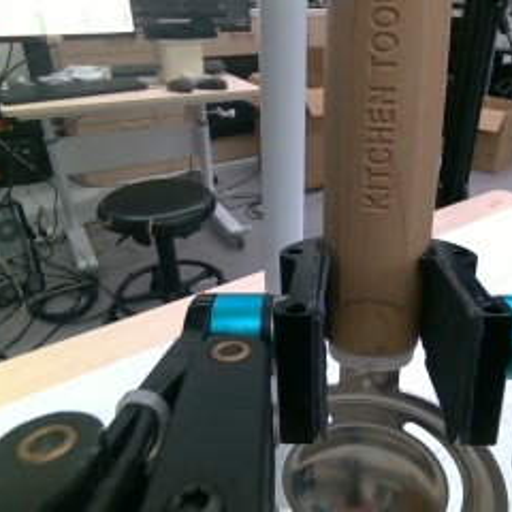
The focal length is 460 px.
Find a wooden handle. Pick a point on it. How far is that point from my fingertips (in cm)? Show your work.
Where the fingertips would meet: pixel (371, 281), depth ≈ 11.2 cm
Wooden handle: pixel (387, 37), depth ≈ 8.3 cm
Ahead = object depth − fingertip depth = 8.3 − 11.2 = -2.9 cm
Right of the fingertips ≈ 0.0 cm
Down from the fingertips ≈ -4.6 cm
Straight-line distance = √(ahead² + right² + down²) = √((-2.9)² + 0.0² + (-4.6)²) = 5.4 cm
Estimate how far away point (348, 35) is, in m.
0.084
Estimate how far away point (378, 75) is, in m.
0.085
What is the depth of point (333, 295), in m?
0.102
